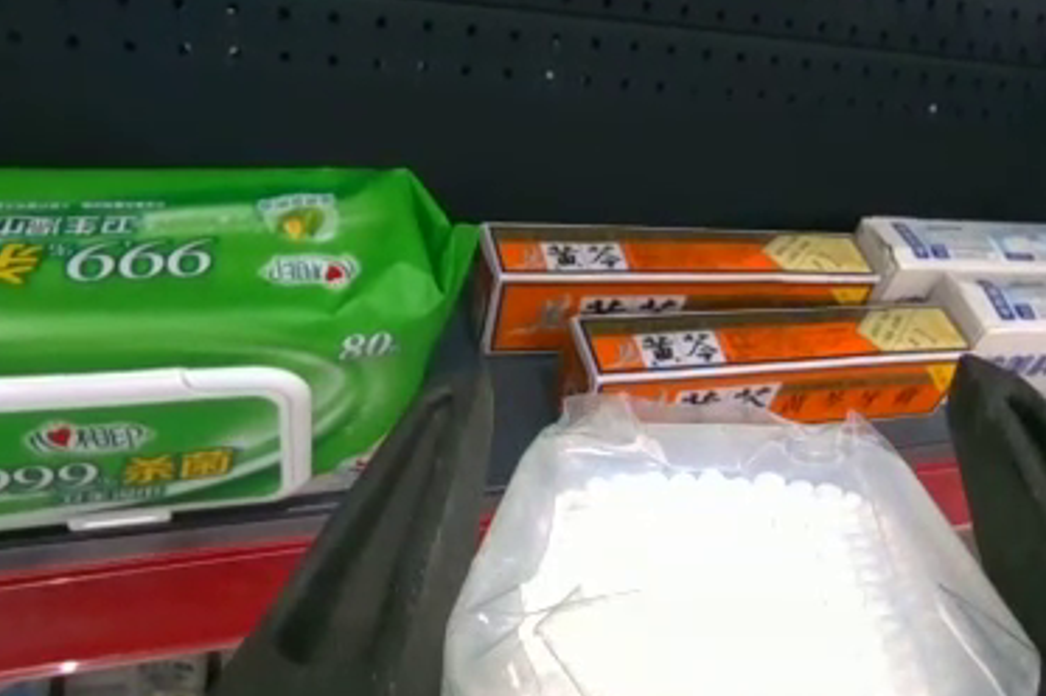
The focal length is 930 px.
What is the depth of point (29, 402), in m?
0.24
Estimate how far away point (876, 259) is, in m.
0.45
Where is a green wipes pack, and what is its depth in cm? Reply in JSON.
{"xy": [71, 349], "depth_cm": 23.8}
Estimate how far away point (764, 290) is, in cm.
41.7
